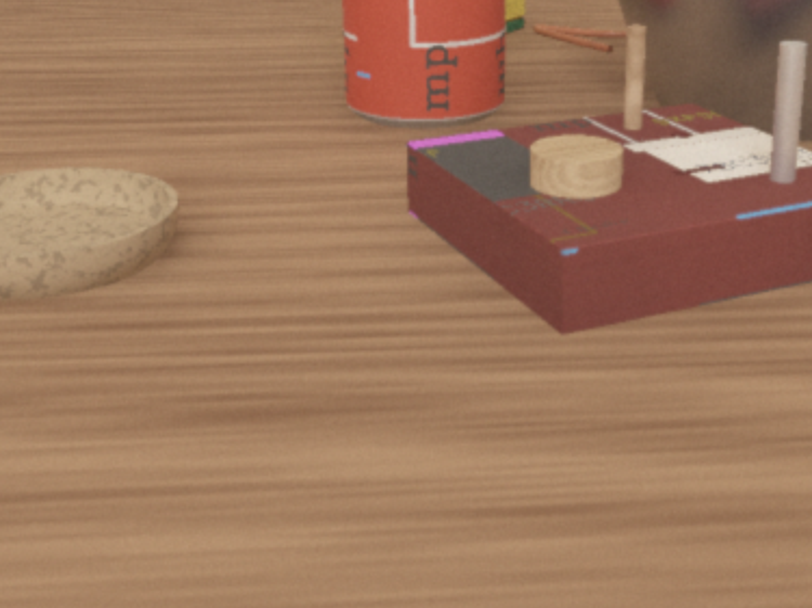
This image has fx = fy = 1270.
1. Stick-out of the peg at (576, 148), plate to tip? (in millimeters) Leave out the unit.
10
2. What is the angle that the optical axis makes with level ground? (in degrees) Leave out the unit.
24
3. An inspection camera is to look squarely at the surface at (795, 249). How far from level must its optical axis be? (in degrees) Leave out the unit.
0
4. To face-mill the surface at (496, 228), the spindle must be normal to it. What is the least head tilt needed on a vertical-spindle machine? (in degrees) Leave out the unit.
90
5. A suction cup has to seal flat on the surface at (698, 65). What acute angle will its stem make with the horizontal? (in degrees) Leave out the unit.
22
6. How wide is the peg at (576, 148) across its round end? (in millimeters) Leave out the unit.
26
